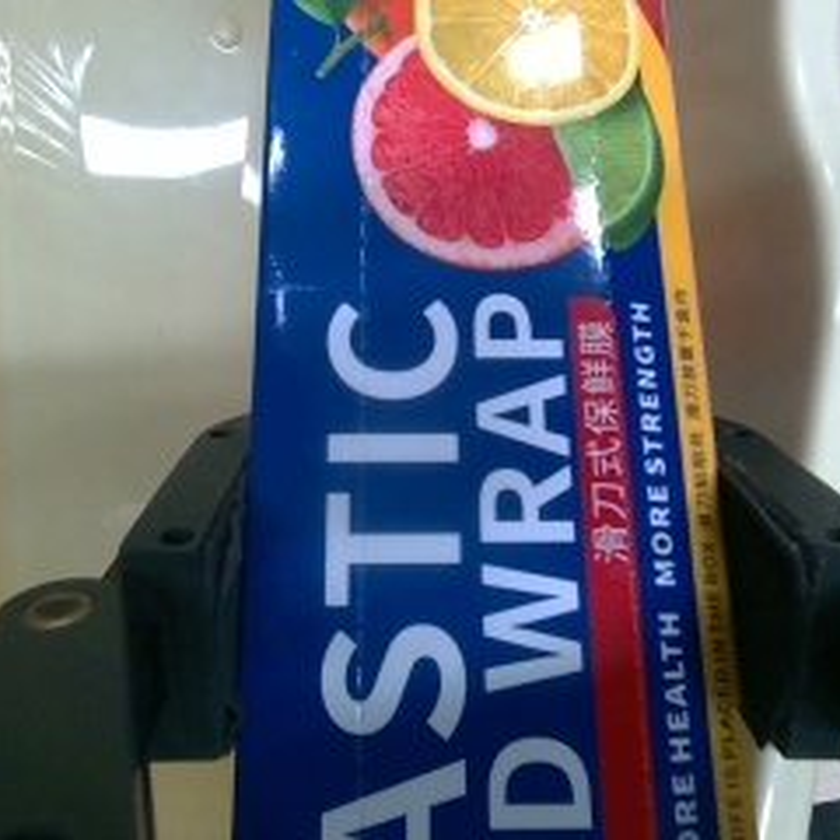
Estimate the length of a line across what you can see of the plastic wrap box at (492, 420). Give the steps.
Physical size ≈ 5.0 cm
Opposite edges: (253, 420), (712, 420)
Size in pixels = 712 − 253 = 459 px
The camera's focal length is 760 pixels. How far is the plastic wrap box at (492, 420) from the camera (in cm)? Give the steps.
Distance from the camera = focal length × physical size ÷ size in pixels = 760 × 5.0 ÷ 459 = 8.3 cm
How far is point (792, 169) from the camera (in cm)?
9.9
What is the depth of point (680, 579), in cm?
8.1
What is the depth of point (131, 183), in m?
0.215
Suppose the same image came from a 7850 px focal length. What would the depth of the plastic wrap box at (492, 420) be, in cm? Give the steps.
Distance from the camera = focal length × physical size ÷ size in pixels = 7850 × 5.0 ÷ 459 = 85.5 cm
